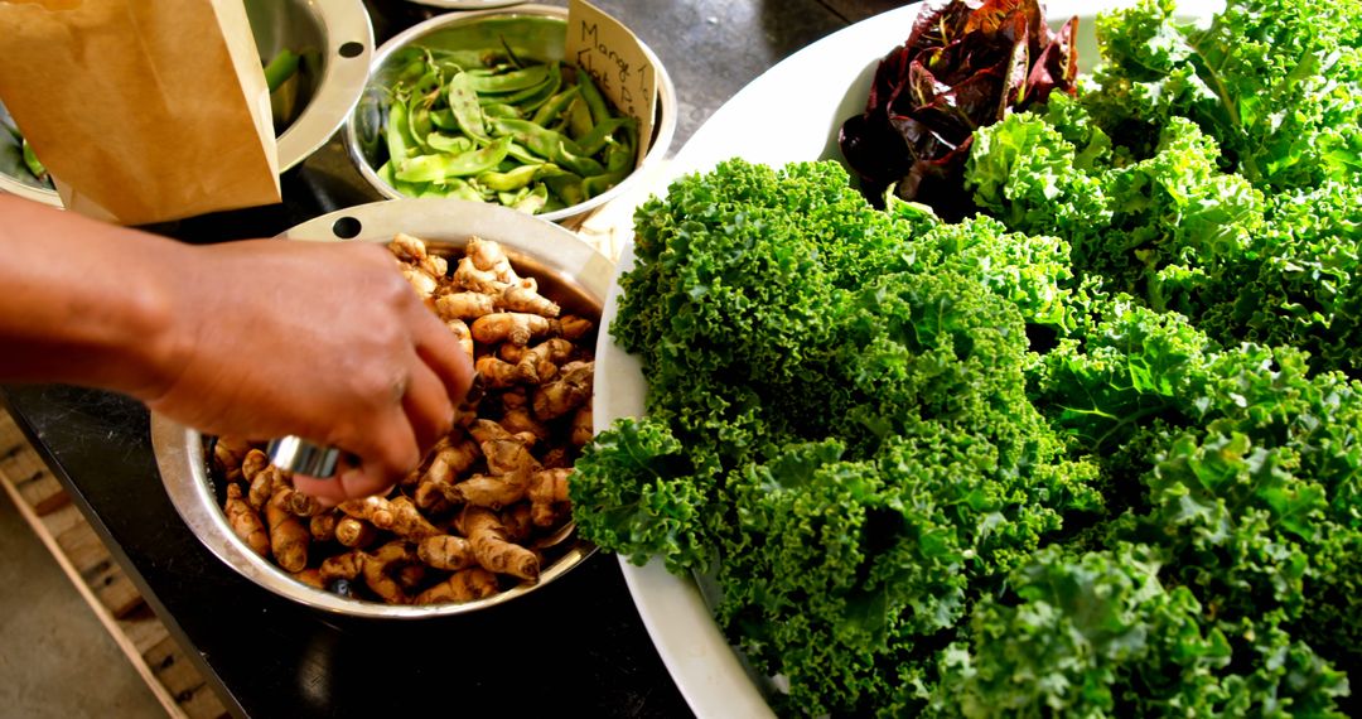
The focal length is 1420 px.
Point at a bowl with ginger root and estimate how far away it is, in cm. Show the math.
Location: (471, 468)
Edges: (294, 599), (584, 244)
Span in pixels = √((584 − 294)² + (599 − 244)²) = 458 px
Actual span ≈ 25.2 cm
Depth = focal length × actual span ÷ span in pixels = 1420 × 25.2 ÷ 458 = 78.1 cm
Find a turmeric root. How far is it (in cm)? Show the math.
Location: (460, 587)
Edges: (413, 601), (496, 578)
Span in pixels = √((496 − 413)² + (601 − 578)²) = 86 px
Actual span ≈ 4.5 cm
Depth = focal length × actual span ÷ span in pixels = 1420 × 4.5 ÷ 86 = 74.3 cm
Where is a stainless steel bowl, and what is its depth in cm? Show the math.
Location: (380, 223)
Edges: (228, 563), (531, 220)
Span in pixels = √((531 − 228)² + (563 − 220)²) = 458 px
Actual span ≈ 27.4 cm
Depth = focal length × actual span ÷ span in pixels = 1420 × 27.4 ÷ 458 = 85.0 cm
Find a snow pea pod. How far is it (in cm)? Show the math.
Location: (453, 164)
Edges: (394, 175), (508, 149)
Span in pixels = √((508 − 394)² + (175 − 149)²) = 117 px
Actual span ≈ 8.0 cm
Depth = focal length × actual span ÷ span in pixels = 1420 × 8.0 ÷ 117 = 97.1 cm
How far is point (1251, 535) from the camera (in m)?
0.61
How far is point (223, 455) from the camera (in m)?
0.79
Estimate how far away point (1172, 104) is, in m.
0.81
